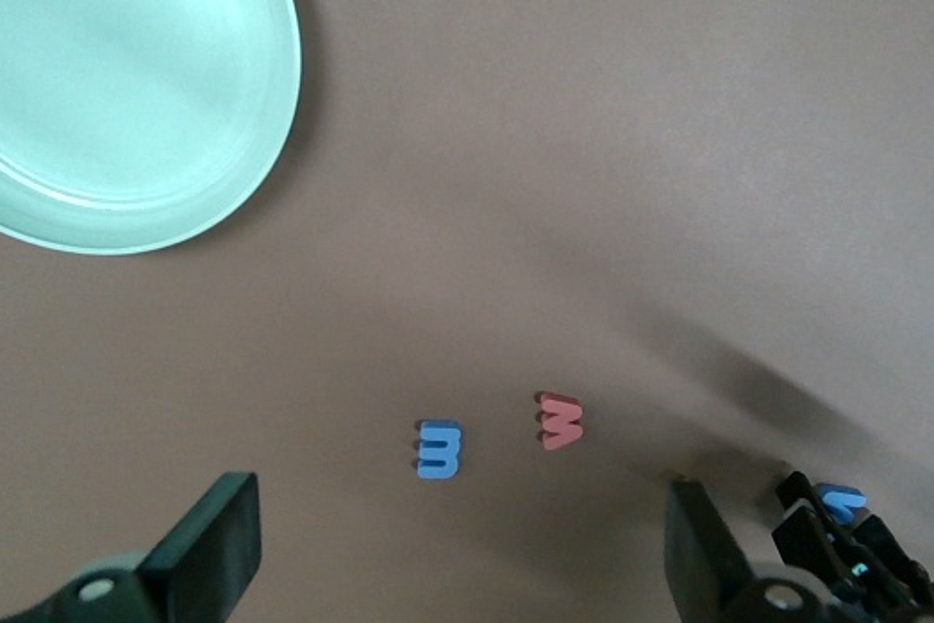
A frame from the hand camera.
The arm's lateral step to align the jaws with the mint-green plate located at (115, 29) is 17.5cm to the left.
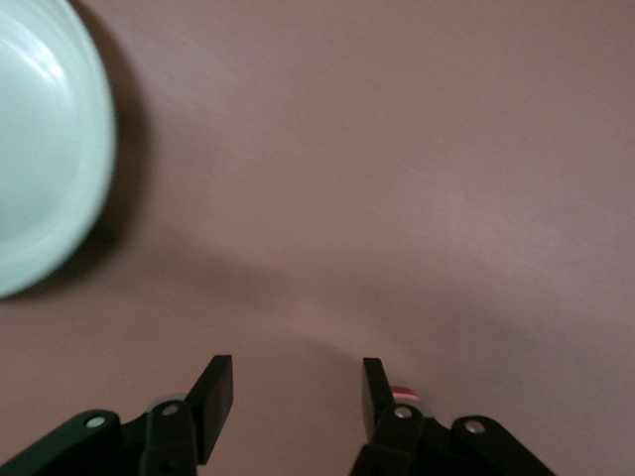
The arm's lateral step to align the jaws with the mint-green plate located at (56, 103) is 14.2cm to the left.
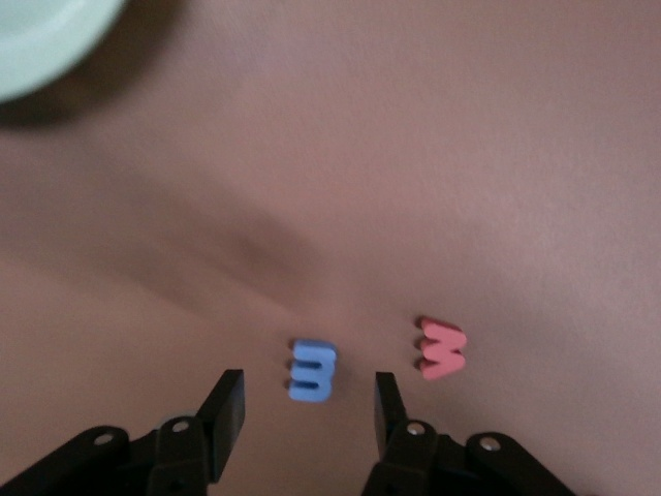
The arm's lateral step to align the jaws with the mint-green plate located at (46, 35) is 11.6cm to the left.
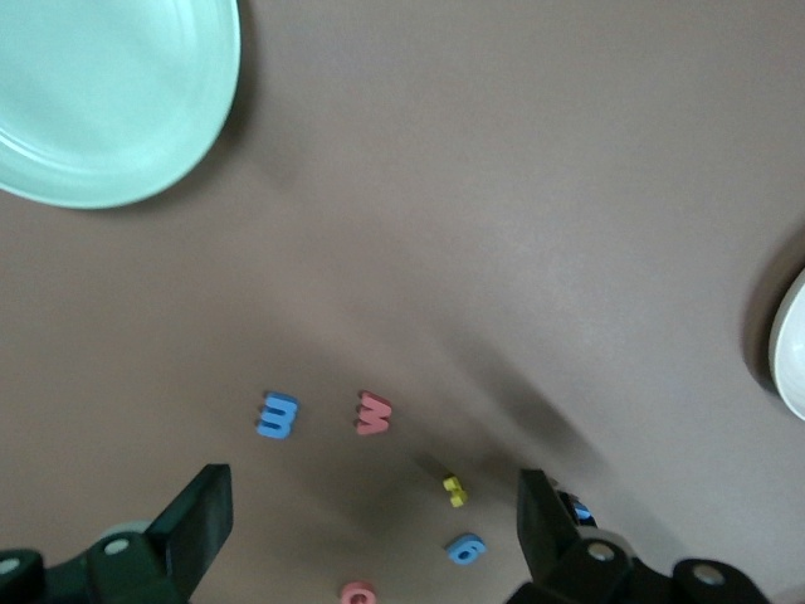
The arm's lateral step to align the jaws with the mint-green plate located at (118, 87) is 16.1cm to the left.
